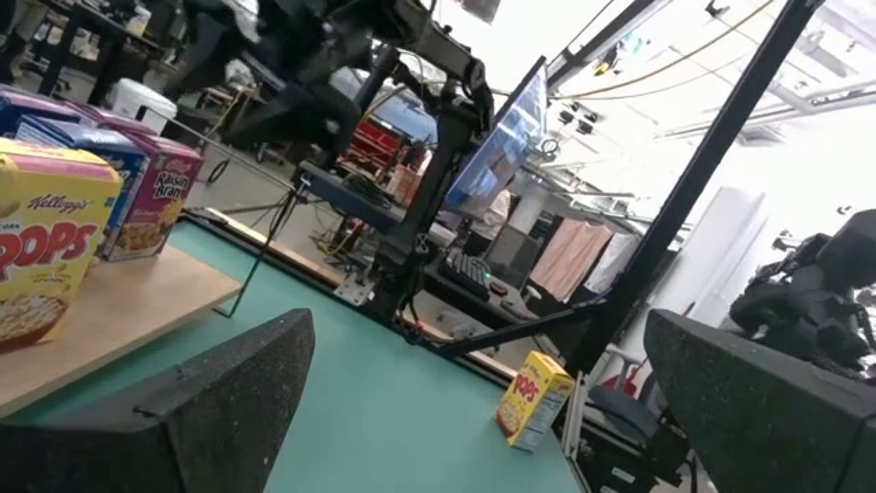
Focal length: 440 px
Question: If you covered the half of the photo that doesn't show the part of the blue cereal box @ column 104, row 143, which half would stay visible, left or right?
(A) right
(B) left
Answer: (B)

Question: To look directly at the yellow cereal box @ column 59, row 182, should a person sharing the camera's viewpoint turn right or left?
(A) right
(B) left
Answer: (B)

